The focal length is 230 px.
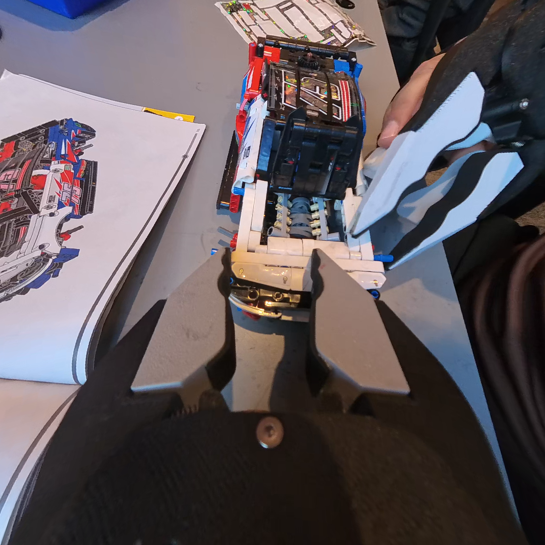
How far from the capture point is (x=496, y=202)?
5.88 inches

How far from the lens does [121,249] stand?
161mm

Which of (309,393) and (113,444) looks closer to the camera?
(113,444)

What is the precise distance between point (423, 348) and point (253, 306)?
97 millimetres

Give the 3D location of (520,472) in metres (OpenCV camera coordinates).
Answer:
(0.246, 0.198, 0.227)

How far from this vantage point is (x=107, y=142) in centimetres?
21.8

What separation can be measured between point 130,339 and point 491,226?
463mm

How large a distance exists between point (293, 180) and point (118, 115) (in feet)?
0.692

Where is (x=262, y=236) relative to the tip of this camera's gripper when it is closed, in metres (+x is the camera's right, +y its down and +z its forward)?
(-0.007, -0.011, 0.013)

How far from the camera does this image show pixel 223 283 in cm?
10.4

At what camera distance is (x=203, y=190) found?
21.5cm

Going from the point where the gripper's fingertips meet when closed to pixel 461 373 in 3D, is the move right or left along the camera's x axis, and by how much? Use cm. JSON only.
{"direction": "right", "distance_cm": 15.0}

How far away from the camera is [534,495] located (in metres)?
0.221

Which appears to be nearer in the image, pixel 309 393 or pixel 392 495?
pixel 392 495

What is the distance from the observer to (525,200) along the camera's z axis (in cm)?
35.4

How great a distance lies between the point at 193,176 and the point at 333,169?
0.136 meters

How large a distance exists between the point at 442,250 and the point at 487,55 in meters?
0.149

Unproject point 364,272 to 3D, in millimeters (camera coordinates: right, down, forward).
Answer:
(60, 0, 150)

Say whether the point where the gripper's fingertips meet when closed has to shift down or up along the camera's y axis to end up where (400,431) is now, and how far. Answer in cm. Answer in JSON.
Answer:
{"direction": "down", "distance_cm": 5.2}

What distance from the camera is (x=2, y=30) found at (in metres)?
0.259

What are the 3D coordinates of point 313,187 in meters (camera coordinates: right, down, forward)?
(0.029, -0.060, 0.162)

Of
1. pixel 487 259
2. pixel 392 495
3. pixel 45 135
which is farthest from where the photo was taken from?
pixel 487 259

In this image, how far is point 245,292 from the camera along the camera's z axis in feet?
0.481

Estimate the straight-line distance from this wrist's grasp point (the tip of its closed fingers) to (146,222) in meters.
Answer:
0.102

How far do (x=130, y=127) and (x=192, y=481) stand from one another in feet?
0.957

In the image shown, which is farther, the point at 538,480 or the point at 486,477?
the point at 538,480

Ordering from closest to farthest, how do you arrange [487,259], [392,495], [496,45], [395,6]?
[392,495] → [496,45] → [487,259] → [395,6]
